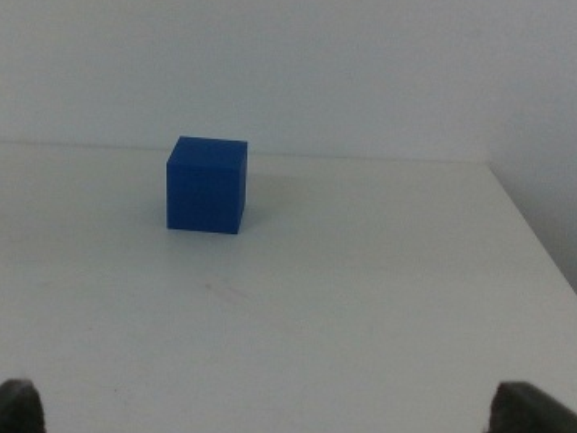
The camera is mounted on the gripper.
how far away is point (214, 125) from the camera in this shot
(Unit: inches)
24.9 inches.

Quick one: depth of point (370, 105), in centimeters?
63.1 centimeters.

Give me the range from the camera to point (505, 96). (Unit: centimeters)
63.4 centimeters.

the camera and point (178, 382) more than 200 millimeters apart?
Yes.

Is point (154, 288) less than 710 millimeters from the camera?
Yes.

